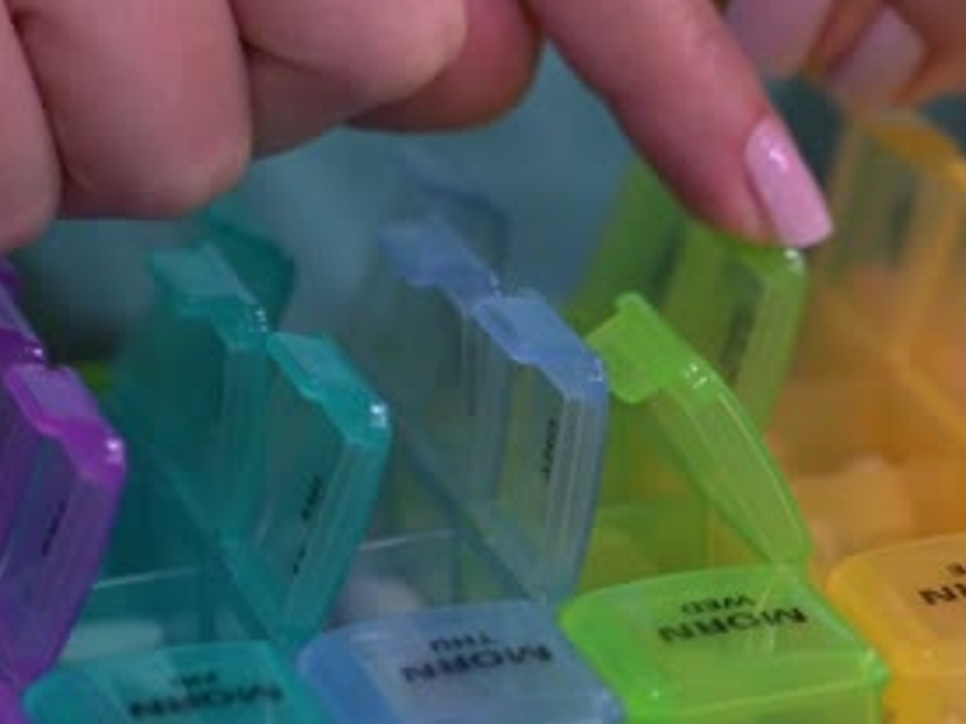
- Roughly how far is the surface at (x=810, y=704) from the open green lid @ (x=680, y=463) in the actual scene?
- Somewhere around 1.6in.
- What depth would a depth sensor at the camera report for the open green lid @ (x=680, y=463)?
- I'd say 13.6in.
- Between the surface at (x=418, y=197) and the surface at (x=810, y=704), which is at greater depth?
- Looks like the surface at (x=418, y=197).
